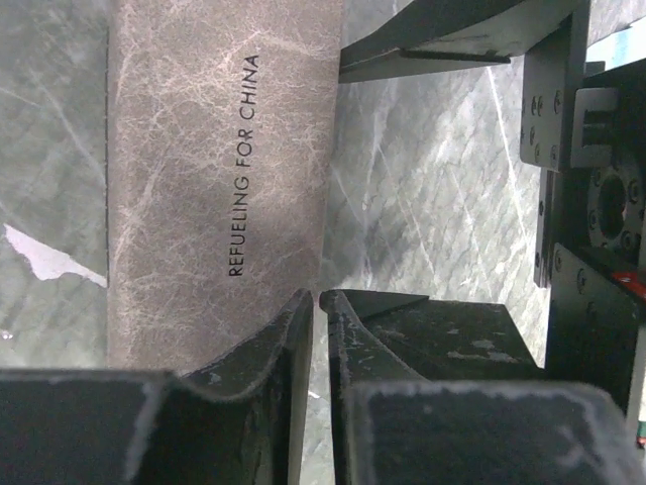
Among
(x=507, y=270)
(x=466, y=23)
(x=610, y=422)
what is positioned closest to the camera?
(x=610, y=422)

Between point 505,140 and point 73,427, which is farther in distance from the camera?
point 505,140

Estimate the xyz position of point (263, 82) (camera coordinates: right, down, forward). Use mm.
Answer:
(-17, -47, 130)

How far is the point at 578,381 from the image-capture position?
105 mm

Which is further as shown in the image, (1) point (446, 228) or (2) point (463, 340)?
(1) point (446, 228)

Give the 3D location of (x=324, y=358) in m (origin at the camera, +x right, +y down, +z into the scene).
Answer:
(0.001, 0.055, 0.206)

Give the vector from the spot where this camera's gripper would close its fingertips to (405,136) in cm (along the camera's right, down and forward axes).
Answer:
(4.0, -6.8, 5.5)

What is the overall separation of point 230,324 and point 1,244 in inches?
2.88

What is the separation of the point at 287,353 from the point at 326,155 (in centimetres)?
7.2

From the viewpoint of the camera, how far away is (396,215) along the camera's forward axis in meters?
0.211

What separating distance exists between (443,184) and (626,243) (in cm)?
12.2

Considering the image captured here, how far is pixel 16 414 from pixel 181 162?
9.8 cm

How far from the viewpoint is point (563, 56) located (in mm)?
113

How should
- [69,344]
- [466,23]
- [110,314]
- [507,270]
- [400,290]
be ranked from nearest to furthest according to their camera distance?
[466,23] < [110,314] < [69,344] < [400,290] < [507,270]

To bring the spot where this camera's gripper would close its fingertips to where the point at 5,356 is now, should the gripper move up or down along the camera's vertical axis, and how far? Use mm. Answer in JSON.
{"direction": "down", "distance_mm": 18}

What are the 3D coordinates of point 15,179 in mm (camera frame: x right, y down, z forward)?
(-92, -19, 133)

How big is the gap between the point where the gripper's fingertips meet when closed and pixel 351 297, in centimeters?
2.9

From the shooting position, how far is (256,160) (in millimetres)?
134

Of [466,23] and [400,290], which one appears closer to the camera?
[466,23]

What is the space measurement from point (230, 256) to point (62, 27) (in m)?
0.084

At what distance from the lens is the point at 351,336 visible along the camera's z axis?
99 mm

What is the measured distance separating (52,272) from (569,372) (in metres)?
0.157

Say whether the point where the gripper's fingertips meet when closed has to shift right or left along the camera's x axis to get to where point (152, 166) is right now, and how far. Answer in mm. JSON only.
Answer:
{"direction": "left", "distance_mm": 45}

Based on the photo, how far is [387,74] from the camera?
150 millimetres

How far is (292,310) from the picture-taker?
0.396ft

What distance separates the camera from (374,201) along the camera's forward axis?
0.202 m

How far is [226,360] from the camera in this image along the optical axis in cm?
8.7
